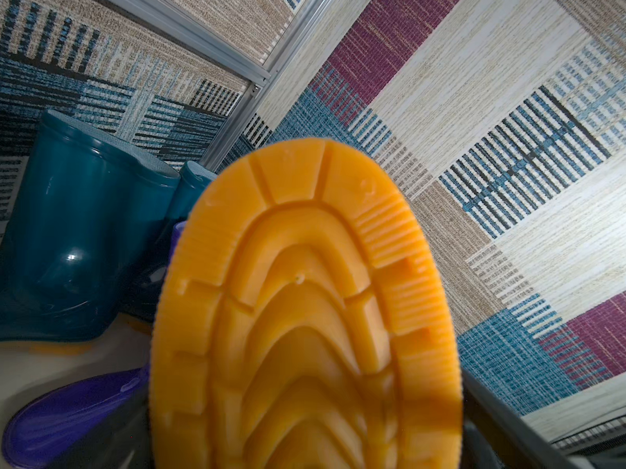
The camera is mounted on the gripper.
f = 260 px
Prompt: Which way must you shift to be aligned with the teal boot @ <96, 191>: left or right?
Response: Left.

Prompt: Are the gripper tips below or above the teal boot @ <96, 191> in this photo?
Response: Below.

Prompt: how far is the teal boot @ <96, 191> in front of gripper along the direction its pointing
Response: Around 22.0 centimeters.

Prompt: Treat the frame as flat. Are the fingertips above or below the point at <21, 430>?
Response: Above.

